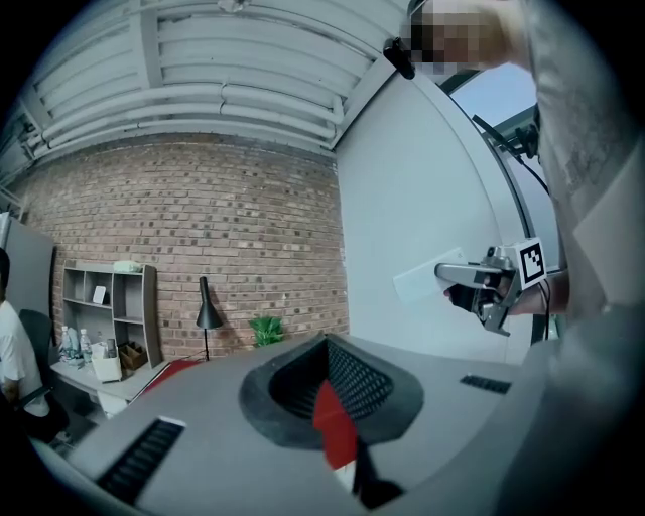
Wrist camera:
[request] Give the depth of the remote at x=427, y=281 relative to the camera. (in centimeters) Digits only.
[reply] 22.8
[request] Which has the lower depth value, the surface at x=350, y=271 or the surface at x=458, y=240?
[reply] surface at x=458, y=240
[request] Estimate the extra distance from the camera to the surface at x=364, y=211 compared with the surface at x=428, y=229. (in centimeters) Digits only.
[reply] 44.1
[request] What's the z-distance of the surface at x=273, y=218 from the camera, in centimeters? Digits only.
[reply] 111.1
